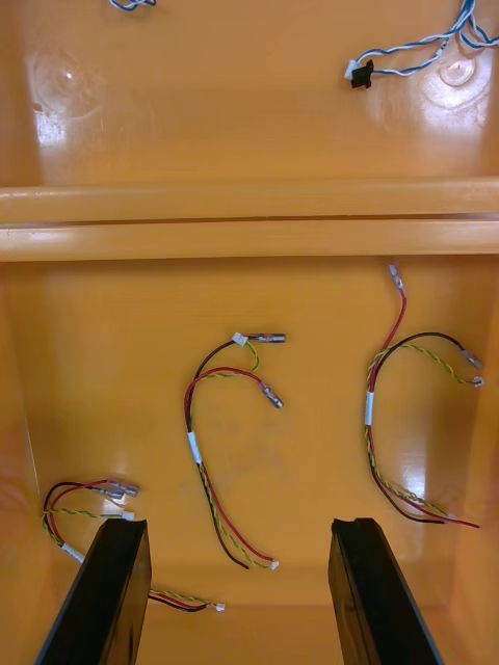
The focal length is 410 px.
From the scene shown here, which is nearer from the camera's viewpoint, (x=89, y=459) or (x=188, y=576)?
(x=89, y=459)

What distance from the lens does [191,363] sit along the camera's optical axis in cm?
26.0

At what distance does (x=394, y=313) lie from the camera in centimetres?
24.9

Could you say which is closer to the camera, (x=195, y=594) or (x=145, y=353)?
(x=145, y=353)

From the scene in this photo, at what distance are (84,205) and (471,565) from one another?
12.94 inches

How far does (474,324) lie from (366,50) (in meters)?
0.17

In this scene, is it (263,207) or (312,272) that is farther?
(312,272)

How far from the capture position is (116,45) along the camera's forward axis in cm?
21.3

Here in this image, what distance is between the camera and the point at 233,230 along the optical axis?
0.18 m

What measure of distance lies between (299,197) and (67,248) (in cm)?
10.4

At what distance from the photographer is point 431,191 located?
17.2 centimetres

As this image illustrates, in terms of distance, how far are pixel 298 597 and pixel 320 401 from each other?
0.532 feet

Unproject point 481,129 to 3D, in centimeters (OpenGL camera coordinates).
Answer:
(13.2, 11.1, -22.2)

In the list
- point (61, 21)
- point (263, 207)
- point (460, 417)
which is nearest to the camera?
point (263, 207)

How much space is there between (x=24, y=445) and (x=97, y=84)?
227 millimetres

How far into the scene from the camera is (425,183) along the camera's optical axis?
172 millimetres

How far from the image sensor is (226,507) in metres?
0.29

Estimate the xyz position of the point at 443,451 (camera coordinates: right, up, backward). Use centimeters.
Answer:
(13.6, -8.0, -27.4)

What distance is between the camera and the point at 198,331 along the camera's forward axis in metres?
0.25

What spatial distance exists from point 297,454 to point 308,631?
0.14m

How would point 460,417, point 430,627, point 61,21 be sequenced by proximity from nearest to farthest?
point 61,21 < point 460,417 < point 430,627

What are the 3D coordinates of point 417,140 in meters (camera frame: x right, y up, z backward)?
(0.097, 0.105, -0.224)

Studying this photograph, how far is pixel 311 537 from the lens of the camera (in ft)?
0.96
